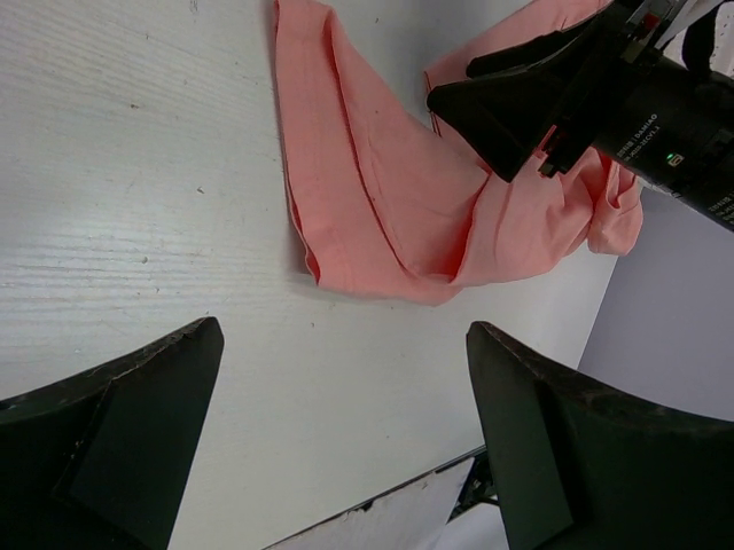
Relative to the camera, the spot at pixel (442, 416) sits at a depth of 19 inches.
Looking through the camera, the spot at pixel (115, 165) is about 8 inches away.
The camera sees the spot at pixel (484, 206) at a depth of 14 inches.
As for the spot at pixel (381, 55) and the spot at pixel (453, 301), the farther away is the spot at pixel (453, 301).
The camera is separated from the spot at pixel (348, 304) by 13 inches.
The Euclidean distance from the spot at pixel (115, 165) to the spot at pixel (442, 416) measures 16 inches.
